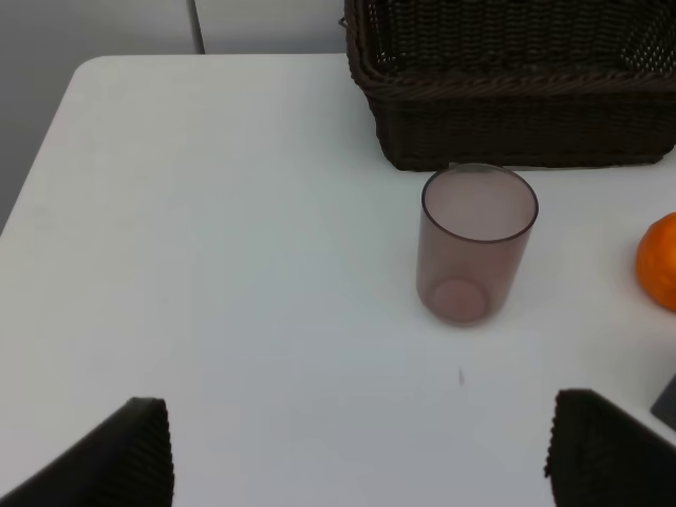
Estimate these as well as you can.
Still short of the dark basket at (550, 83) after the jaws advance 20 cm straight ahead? Yes
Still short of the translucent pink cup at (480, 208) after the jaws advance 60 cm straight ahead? No
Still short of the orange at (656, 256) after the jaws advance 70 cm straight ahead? No
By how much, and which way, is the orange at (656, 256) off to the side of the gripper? 20.8 cm right
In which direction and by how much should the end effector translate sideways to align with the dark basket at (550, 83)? 14.4 cm right
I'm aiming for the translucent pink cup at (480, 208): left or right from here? Right
